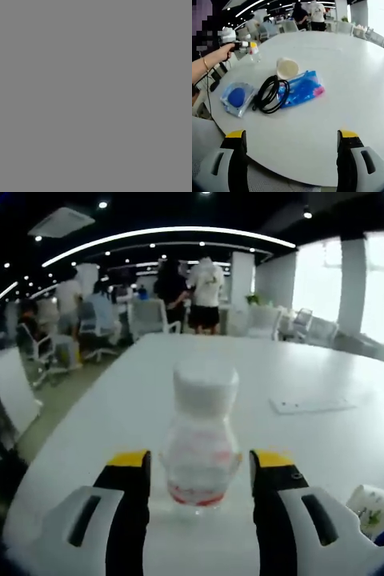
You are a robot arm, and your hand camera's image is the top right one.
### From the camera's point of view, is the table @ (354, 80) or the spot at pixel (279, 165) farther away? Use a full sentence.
Of the spot at pixel (279, 165) and the table @ (354, 80), the one sitting further away is the table @ (354, 80).

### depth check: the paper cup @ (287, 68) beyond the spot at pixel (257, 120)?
Yes.

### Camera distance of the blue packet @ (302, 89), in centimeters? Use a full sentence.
From the viewpoint of this photo, the blue packet @ (302, 89) is 22.2 cm away.

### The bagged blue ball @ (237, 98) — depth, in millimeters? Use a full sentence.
The bagged blue ball @ (237, 98) lies at roughly 269 mm from the camera.

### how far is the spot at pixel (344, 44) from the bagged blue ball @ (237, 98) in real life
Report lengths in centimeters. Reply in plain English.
Straight-line distance, the bagged blue ball @ (237, 98) to the spot at pixel (344, 44): 70.3 cm.

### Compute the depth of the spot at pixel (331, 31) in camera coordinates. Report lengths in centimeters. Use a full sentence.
The camera is separated from the spot at pixel (331, 31) by 178.7 cm.

